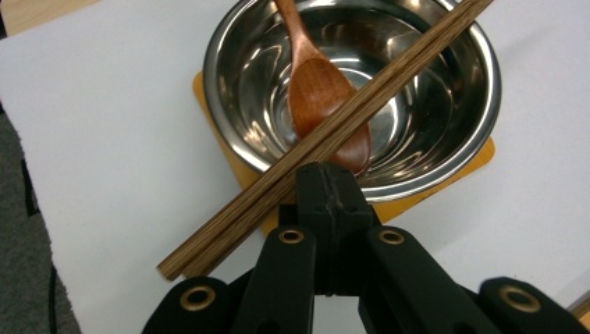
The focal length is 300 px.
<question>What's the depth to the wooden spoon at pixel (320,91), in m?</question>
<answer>0.155 metres</answer>
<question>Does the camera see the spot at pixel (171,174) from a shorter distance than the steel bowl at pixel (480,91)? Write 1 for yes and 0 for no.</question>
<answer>0</answer>
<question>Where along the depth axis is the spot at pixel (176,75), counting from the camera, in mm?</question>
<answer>204 millimetres</answer>
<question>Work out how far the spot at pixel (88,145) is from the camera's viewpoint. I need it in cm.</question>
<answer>18.7 centimetres</answer>
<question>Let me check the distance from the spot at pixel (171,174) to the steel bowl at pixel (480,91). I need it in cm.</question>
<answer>16.6 centimetres</answer>
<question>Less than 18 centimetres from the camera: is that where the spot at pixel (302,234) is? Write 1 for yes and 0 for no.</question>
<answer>1</answer>
